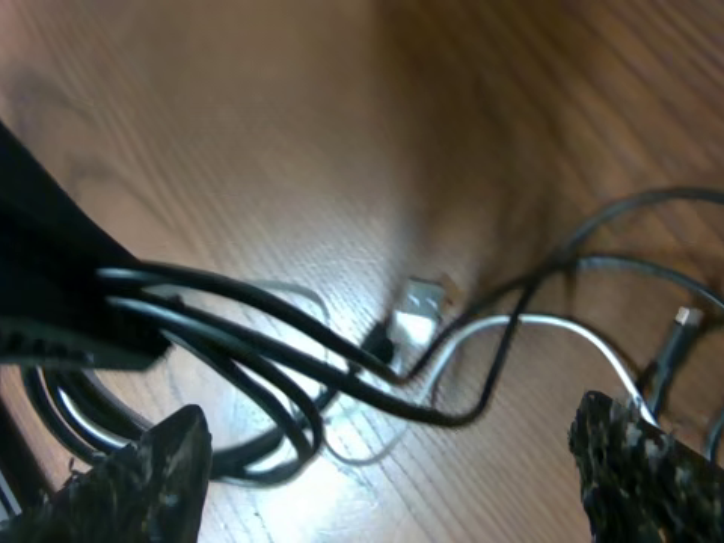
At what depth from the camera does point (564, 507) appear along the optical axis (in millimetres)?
232

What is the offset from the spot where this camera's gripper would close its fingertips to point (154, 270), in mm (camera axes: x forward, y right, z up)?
(28, -55, 35)

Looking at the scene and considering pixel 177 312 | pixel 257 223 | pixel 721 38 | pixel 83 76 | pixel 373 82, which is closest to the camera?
pixel 177 312

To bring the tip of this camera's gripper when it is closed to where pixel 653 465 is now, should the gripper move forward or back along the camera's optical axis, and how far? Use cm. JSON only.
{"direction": "back", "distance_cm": 2.6}

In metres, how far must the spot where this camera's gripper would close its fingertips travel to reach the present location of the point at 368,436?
0.183

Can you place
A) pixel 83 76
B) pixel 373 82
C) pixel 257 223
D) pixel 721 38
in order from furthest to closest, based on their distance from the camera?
pixel 83 76 → pixel 257 223 → pixel 373 82 → pixel 721 38

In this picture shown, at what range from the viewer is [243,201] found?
0.994 feet

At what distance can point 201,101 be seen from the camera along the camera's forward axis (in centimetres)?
31.7

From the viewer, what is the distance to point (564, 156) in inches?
9.35

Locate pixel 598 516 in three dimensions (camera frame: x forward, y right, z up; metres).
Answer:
(0.082, 0.040, -0.042)

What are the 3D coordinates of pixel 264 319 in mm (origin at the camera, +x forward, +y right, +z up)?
(294, -58, -28)

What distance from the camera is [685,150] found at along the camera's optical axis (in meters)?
0.219

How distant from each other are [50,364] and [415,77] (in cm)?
22.4

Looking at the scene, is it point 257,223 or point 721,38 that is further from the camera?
point 257,223

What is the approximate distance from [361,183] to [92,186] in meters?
0.202

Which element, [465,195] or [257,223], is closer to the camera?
[465,195]

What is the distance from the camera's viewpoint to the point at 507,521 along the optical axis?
0.241 m

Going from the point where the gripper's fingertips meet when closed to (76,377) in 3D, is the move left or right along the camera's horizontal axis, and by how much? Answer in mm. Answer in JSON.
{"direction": "left", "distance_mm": 79}

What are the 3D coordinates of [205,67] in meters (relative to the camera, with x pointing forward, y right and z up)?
(0.317, -0.100, 0.132)

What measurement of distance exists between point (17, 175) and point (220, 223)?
0.666 ft

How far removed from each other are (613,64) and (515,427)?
0.184 metres

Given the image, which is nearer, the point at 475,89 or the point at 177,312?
the point at 177,312

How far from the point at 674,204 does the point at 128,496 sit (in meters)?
0.240

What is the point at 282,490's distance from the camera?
287 mm

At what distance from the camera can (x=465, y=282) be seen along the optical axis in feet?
0.830

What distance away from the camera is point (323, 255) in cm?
28.2

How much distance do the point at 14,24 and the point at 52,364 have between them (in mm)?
399
